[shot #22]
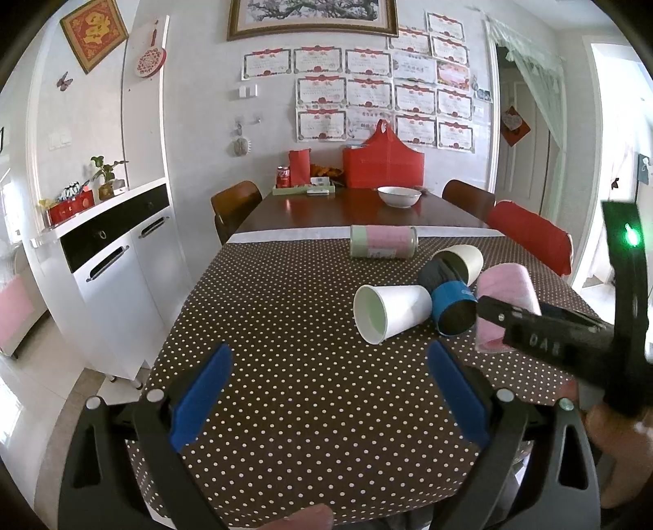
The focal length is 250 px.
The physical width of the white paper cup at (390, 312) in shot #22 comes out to 6 cm.
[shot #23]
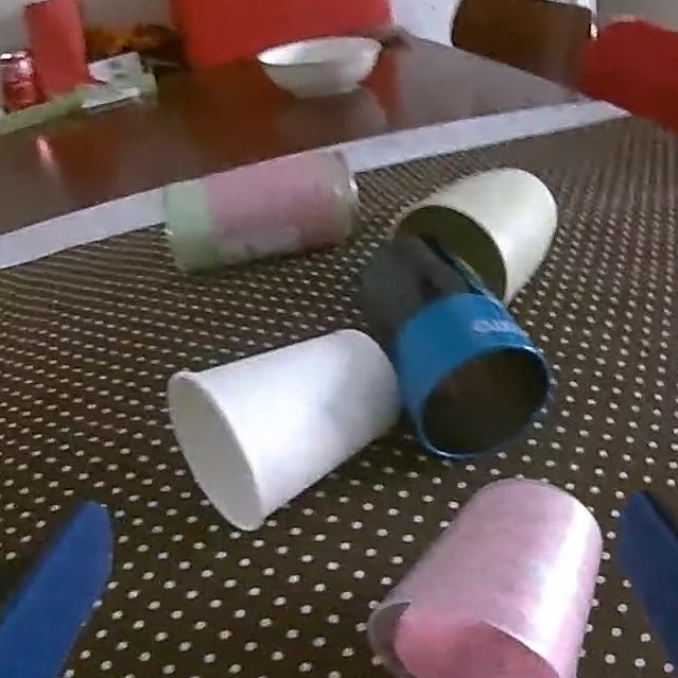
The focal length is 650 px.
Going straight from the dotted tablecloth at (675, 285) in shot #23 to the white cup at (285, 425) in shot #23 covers 29 cm.
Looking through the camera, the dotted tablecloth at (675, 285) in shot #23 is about 41 cm away.
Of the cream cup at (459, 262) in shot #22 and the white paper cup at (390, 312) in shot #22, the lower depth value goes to the white paper cup.
